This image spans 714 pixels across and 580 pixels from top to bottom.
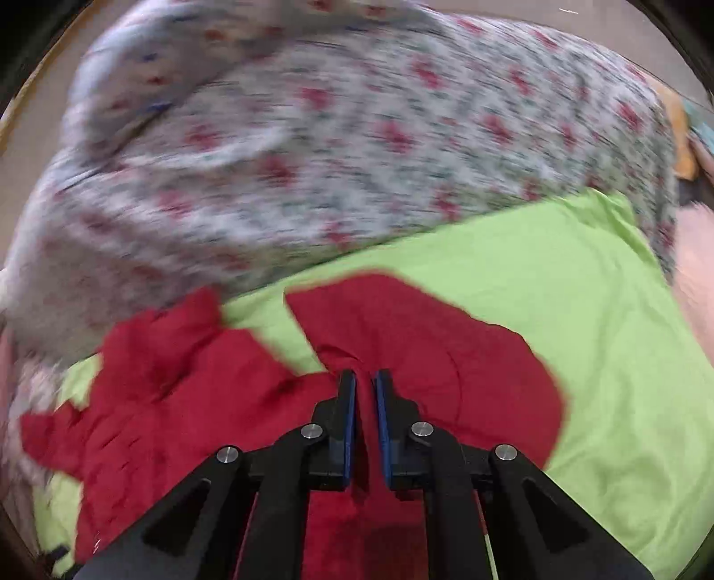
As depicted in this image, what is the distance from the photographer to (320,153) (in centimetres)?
27.8

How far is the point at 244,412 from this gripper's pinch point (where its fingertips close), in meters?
0.128

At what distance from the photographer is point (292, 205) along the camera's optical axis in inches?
11.80

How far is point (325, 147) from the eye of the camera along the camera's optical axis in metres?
0.276

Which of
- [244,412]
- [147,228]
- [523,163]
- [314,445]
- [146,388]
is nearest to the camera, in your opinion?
[314,445]

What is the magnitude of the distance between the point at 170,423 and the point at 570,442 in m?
0.341

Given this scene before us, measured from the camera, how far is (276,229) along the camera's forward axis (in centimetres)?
30.3

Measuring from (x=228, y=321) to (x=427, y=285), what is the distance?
25.0 centimetres

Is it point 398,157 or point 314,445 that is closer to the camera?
point 314,445

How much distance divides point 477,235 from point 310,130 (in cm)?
23.0

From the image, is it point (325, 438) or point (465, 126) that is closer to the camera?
point (325, 438)

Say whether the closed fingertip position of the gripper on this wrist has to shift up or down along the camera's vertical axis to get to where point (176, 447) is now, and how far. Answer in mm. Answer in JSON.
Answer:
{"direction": "down", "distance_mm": 89}

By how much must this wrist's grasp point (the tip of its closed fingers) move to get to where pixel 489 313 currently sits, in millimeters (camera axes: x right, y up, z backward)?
(116, 28, -105)

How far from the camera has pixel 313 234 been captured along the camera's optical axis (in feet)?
1.022

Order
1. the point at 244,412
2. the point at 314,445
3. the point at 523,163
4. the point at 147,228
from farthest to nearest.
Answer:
the point at 523,163, the point at 147,228, the point at 244,412, the point at 314,445

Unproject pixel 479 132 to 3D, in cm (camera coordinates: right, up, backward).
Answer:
(14.8, 21.7, -27.3)

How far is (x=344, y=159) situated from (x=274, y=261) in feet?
0.495

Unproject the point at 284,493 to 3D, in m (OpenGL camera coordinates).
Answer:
(-0.019, -0.045, -0.053)

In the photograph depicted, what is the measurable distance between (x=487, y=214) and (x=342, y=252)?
19.2 cm

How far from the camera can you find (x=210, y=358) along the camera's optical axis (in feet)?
0.828

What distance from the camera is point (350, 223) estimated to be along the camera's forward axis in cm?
31.4

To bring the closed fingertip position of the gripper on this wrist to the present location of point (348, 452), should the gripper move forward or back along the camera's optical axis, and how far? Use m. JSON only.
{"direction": "back", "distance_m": 0.058}

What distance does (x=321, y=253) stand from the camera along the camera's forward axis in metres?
0.322

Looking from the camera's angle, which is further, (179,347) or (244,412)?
(179,347)

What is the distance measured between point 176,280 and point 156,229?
85mm

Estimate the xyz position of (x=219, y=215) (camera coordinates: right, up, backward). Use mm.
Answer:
(-171, 107, -285)

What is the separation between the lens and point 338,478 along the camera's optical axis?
0.209 feet
